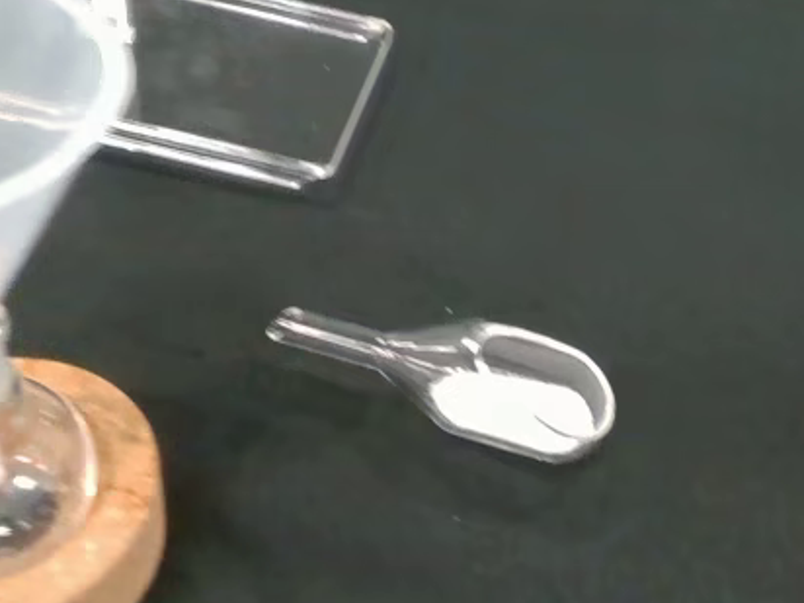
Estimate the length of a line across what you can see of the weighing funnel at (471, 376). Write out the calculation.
True size ≈ 10.8 cm
Edges: (277, 316), (614, 421)
Size in pixels = √((614 - 277)² + (421 - 316)²) = 353 px
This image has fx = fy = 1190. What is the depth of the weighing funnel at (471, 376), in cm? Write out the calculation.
Distance = focal length × true size / size in pixels = 1190 × 10.8 / 353 = 36.4 cm
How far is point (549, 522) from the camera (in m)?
0.336
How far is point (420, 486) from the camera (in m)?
0.338
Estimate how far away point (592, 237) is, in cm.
41.2
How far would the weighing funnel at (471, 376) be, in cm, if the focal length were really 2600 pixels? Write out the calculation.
Distance = focal length × true size / size in pixels = 2600 × 10.8 / 353 = 79.5 cm
